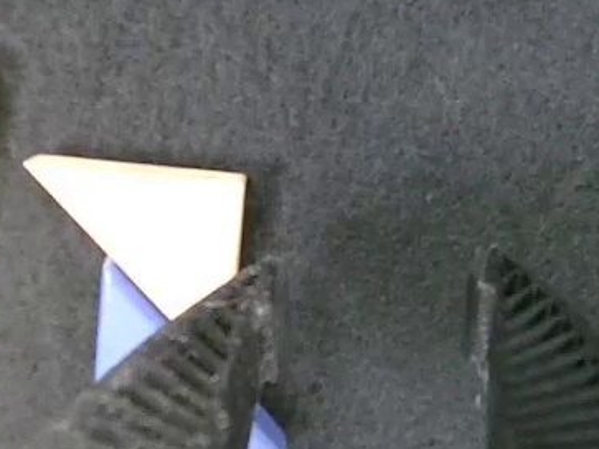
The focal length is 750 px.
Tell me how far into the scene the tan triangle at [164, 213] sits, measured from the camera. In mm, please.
The estimated depth of the tan triangle at [164, 213] from the camera is 127mm.
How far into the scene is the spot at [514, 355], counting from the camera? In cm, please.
The depth of the spot at [514, 355] is 9.8cm.
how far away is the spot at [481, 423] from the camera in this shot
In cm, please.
Relative to the camera, the spot at [481, 423] sits at a depth of 14.3cm.
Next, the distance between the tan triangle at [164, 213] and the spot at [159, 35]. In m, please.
The real-world distance between the tan triangle at [164, 213] and the spot at [159, 35] is approximately 0.029m.
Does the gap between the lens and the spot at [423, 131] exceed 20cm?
No.
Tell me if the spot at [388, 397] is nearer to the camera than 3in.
No.
